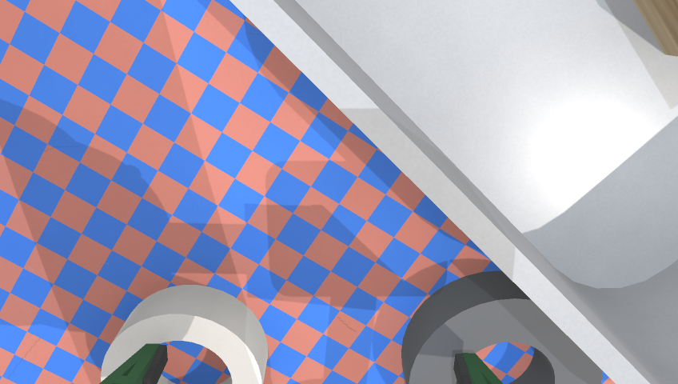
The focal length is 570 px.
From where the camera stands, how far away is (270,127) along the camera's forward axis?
0.573 ft

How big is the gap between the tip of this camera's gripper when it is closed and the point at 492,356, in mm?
69

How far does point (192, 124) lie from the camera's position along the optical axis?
17.4 cm

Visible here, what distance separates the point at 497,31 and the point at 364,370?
0.12 metres

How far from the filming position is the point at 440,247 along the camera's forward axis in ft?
0.62

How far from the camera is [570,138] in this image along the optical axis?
0.572 ft

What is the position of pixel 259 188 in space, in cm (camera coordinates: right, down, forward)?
(-2.5, -0.1, 18.1)

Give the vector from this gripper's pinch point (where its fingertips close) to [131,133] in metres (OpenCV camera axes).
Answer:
(-0.055, -0.068, 0.000)

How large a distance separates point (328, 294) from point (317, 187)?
3.8 cm

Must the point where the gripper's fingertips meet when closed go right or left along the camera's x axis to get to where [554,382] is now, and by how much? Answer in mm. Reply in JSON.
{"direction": "right", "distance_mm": 78}

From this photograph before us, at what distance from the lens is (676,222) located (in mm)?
184

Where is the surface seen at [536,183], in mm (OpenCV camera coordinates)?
(62, -3, 179)

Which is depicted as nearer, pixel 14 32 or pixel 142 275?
pixel 14 32

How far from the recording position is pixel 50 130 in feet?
0.57

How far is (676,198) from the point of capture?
0.18m

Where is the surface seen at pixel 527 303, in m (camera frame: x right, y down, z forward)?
(0.057, 0.034, 0.174)

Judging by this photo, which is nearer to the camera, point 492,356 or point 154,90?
point 154,90

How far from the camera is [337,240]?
0.19m

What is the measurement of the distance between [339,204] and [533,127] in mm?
64

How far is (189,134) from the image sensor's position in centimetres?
17.5

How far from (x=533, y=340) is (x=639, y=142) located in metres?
0.07

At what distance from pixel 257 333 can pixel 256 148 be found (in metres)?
0.06
